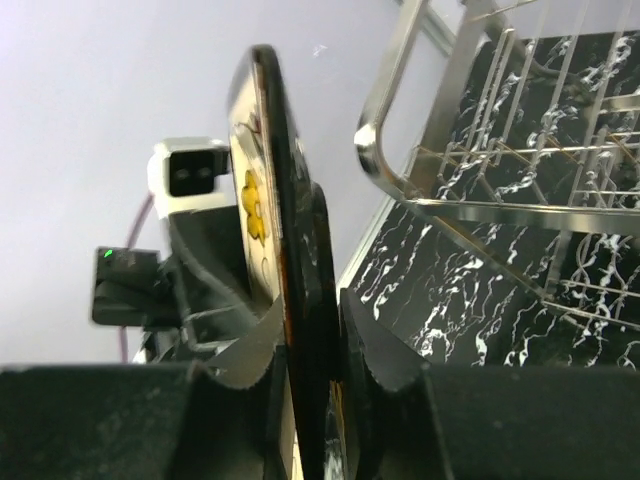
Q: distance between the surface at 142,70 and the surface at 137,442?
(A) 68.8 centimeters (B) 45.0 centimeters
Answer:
(A) 68.8 centimeters
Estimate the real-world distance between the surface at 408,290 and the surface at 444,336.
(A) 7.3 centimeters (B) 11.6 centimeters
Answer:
(B) 11.6 centimeters
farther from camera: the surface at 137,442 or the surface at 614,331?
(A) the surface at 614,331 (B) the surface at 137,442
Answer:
(A) the surface at 614,331
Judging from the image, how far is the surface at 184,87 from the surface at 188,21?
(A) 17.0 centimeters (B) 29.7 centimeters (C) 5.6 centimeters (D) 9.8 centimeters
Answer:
(D) 9.8 centimeters
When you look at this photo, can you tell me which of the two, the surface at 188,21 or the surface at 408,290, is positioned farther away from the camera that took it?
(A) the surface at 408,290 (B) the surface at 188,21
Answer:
(A) the surface at 408,290
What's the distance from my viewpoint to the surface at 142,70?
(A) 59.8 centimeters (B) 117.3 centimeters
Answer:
(A) 59.8 centimeters
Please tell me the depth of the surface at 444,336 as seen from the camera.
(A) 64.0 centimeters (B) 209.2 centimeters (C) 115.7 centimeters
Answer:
(A) 64.0 centimeters
